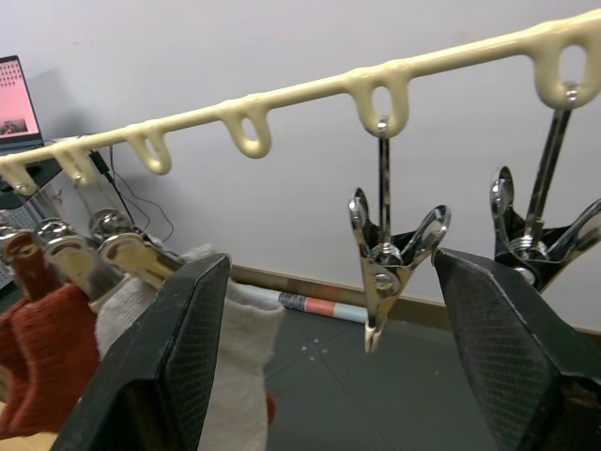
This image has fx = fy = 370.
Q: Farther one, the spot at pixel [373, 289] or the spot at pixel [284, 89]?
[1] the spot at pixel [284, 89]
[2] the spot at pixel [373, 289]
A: 2
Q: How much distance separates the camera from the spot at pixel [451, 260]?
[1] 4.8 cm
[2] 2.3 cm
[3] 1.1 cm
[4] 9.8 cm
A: 4
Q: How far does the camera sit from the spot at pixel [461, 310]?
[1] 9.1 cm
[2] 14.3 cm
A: 1
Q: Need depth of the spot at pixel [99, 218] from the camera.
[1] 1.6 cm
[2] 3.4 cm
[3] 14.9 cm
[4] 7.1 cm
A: 3
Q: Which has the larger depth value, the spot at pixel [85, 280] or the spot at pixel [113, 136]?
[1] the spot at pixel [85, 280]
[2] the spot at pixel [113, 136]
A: 1
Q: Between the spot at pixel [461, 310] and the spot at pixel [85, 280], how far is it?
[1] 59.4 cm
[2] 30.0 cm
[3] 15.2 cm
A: 3
